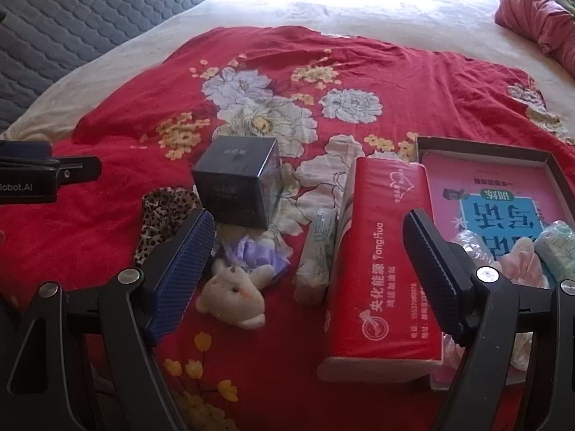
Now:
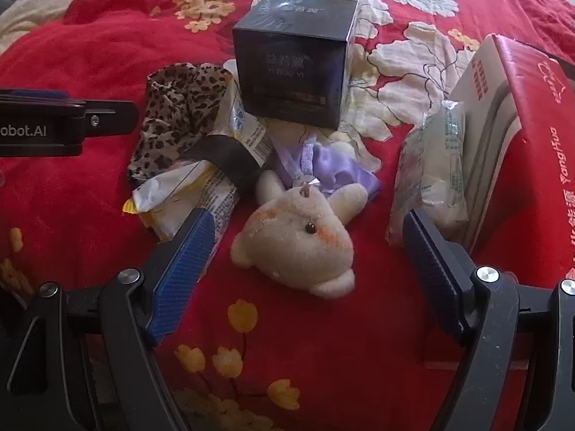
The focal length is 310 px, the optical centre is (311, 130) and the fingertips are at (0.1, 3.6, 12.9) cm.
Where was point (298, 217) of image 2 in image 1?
[228, 283]
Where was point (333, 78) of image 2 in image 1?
[259, 197]
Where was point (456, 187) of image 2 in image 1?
[321, 264]
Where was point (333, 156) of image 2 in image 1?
[257, 248]
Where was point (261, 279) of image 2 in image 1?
[213, 320]
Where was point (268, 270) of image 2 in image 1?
[215, 313]
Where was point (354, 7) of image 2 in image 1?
[273, 142]
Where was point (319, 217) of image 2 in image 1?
[240, 283]
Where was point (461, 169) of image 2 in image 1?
[325, 253]
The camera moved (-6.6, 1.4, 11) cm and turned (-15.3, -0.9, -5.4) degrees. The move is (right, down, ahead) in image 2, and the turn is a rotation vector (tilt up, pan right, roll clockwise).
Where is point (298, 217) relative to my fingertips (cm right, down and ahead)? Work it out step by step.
Same point in image 1: (228, 283)
Lens distortion: too large to triangulate
Depth ~ 13.7 cm
Right of the camera = (x - centre x) * depth / focal length = (298 - 311) * 13.7 / 310 = -0.6 cm
Down from the camera = (y - centre y) * depth / focal length = (217 - 130) * 13.7 / 310 = 3.8 cm
Offset = (right, down, depth) - fingertips = (-0.6, 3.8, 13.7) - (0.1, 3.6, 12.9) = (-0.7, 0.2, 0.8) cm
Between the fingers? maybe
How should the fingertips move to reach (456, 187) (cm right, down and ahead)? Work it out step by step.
Same point in image 1: (321, 264)
Lens distortion: too large to triangulate
Depth ~ 13.6 cm
Right of the camera ~ 7.0 cm
Down from the camera ~ 2.7 cm
Offset = (right, down, depth) - fingertips = (7.0, 2.7, 13.6) - (0.1, 3.6, 12.9) = (6.9, -0.9, 0.7) cm
Between the fingers? no
